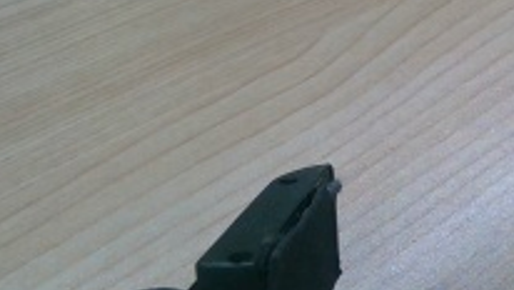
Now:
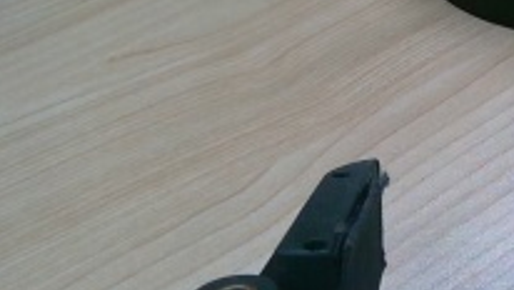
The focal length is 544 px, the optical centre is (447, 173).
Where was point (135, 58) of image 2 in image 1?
out of view
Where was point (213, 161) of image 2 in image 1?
[258, 32]
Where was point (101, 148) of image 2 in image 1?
[130, 24]
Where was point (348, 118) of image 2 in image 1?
out of view
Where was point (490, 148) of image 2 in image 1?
out of view
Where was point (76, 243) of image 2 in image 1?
[122, 112]
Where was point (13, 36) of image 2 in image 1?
out of view
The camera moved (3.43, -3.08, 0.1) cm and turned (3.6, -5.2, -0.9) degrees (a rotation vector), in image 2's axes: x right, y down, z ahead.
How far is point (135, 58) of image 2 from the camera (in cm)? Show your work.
In image 1: out of view, so can't triangulate
Estimated depth ≈ 21.8 cm
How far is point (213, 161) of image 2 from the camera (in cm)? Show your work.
In image 1: (258, 32)
Lens distortion: small
Corrected for the turn = (258, 32) rotated by (-3.6, 5.2, 0.9) degrees = (316, 69)
Disparity in x = 316 − 213 = 103 px
Pixels from centre = 316 − 447 = -131 px
Depth = (focal length × move right − pixels from centre × move ahead) ÷ disparity = (544 × 3.43 − (-131) × 0.1) ÷ 103 = (1865.92 − (-13.1)) ÷ 103 = 1879.02 ÷ 103 = 18.2 cm
